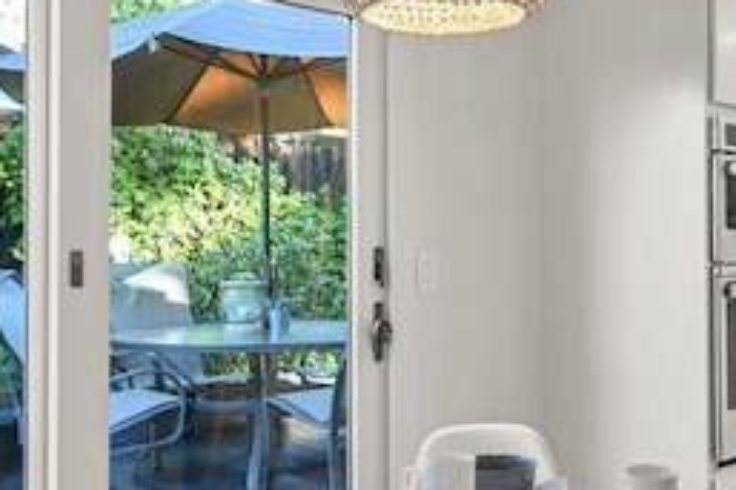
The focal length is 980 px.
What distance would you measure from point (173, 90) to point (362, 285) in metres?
0.75

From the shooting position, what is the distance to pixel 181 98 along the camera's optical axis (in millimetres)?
2685

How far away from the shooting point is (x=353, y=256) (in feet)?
9.53

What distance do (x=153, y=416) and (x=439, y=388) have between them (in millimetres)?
871

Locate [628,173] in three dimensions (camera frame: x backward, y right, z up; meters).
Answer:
(-3.05, 0.83, 0.23)

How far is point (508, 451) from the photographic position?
2.17m

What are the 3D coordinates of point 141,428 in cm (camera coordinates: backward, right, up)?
(-259, -55, -46)

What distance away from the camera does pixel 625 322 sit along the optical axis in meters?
3.05

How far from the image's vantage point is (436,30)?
67.6 inches

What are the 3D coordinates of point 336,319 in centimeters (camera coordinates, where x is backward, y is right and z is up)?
(-291, -8, -22)

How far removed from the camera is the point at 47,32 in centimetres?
245

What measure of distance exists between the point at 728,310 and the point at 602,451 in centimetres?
62

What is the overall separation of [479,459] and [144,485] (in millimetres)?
1142

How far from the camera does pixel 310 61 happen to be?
290 cm

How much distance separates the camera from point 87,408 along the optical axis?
2.44 meters

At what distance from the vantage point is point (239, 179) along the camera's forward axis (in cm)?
278

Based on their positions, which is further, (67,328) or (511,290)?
(511,290)

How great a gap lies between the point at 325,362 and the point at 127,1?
1094mm

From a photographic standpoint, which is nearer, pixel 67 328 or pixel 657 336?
pixel 67 328

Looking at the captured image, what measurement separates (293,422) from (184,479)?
34 centimetres

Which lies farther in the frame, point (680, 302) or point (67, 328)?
point (680, 302)
